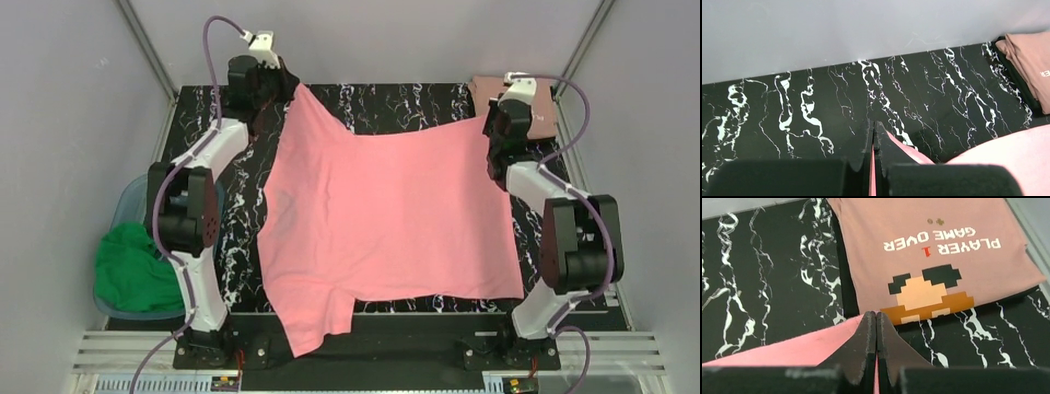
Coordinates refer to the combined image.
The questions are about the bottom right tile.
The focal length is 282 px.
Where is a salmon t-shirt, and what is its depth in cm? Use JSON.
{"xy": [934, 251], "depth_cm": 32.9}
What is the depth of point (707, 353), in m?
0.313
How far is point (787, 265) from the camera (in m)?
0.366
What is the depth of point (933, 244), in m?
0.333
